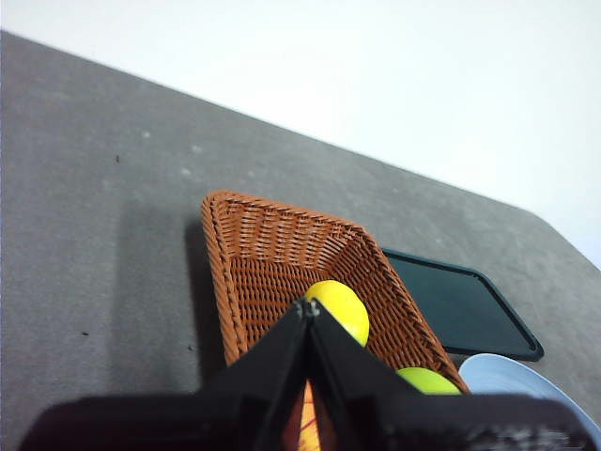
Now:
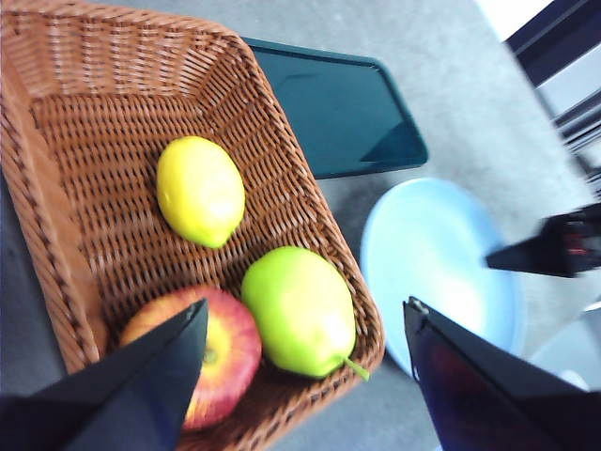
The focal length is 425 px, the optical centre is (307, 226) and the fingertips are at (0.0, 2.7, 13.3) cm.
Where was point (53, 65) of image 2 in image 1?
[241, 236]
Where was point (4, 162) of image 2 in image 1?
[216, 276]
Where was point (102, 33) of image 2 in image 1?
[275, 219]
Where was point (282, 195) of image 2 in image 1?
[399, 340]
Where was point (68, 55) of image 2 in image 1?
[251, 231]
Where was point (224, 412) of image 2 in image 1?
out of view
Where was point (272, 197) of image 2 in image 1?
[391, 342]
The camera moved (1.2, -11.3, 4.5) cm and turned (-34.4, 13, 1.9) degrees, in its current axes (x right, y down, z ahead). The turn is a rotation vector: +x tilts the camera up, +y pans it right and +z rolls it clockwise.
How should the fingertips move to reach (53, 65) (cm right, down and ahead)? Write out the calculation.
Match in image 1: (241, 236)
Lens distortion: small
With the camera's turn undone = (241, 236) rotated by (34.4, -13, -1.9) degrees = (104, -57)
Parallax in y = -57 - 65 = -122 px
Pixels from centre = -57 - 226 = -283 px
Depth = (focal length × move down - pixels from centre × move ahead) / parallax = (425 × (-11.3) - (-283) × 4.5) / (-122) = (-4802.5 - (-1273.5)) / (-122) = -3529 / (-122) = 28.9 cm
Right of the camera ≈ -17.1 cm
Down from the camera ≈ -10.9 cm
From the fingertips = (right, down, depth) - fingertips = (-17.1, -10.9, 28.9) - (0.0, 2.7, 13.3) = (-17.1, -13.6, 15.6) cm
Between the fingers? no
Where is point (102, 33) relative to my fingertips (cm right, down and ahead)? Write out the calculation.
Match in image 1: (275, 219)
Lens distortion: small
With the camera's turn undone = (275, 219) rotated by (34.4, -13, -1.9) degrees = (146, -82)
Parallax in y = -82 - 33 = -115 px
Pixels from centre = -82 - 226 = -308 px
Depth = (focal length × move down - pixels from centre × move ahead) / parallax = (425 × (-11.3) - (-308) × 4.5) / (-115) = (-4802.5 - (-1386)) / (-115) = -3416.5 / (-115) = 29.7 cm
Right of the camera ≈ -14.2 cm
Down from the camera ≈ -13.4 cm
From the fingertips = (right, down, depth) - fingertips = (-14.2, -13.4, 29.7) - (0.0, 2.7, 13.3) = (-14.2, -16.1, 16.4) cm
Between the fingers? no
